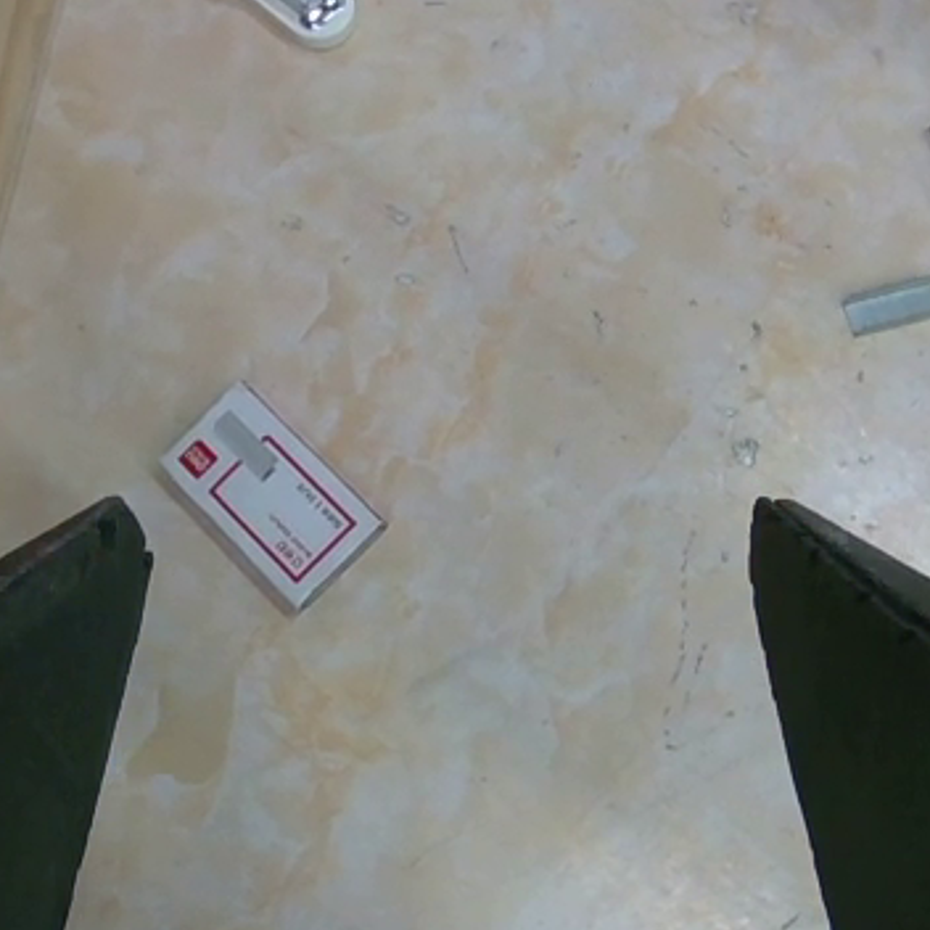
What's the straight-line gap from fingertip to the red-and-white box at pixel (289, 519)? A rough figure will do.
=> Around 19 cm to the red-and-white box at pixel (289, 519).
